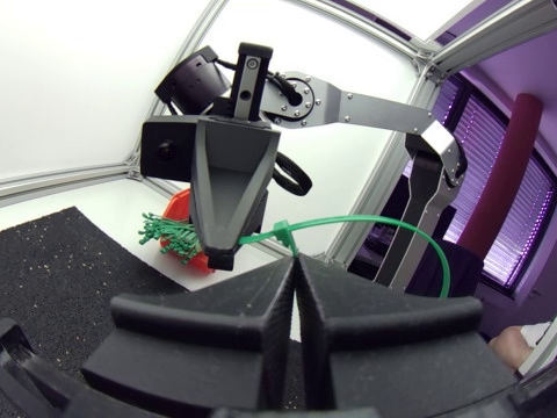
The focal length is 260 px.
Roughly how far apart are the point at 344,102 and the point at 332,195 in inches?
21.75

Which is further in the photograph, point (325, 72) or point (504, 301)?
point (504, 301)

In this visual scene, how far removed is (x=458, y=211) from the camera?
7.961 ft

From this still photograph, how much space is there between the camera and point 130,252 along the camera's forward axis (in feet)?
1.45

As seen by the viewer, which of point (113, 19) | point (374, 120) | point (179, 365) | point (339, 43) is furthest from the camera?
point (339, 43)

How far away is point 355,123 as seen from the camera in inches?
10.15

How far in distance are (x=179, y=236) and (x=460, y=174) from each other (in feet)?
1.48

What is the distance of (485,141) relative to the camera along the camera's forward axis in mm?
2215

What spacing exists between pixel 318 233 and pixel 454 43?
26.98 inches

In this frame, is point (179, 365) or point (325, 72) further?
point (325, 72)

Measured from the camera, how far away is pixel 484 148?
7.340ft

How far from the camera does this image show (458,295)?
3.009 ft

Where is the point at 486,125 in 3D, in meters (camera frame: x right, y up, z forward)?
(2.340, 0.896, 2.171)

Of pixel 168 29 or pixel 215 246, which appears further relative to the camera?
pixel 168 29

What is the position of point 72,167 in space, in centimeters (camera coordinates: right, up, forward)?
(-53.1, 9.2, 51.7)

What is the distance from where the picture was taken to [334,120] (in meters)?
0.24

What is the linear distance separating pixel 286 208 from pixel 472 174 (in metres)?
2.64

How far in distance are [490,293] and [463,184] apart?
1433mm

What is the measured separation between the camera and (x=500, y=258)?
2426 mm

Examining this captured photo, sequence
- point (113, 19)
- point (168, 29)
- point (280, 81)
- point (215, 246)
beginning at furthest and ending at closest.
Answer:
point (168, 29) > point (113, 19) > point (280, 81) > point (215, 246)

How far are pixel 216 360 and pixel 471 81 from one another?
10.020 feet

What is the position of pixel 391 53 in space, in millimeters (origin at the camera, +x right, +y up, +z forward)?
(344, 474, 653)

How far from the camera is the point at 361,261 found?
1294mm
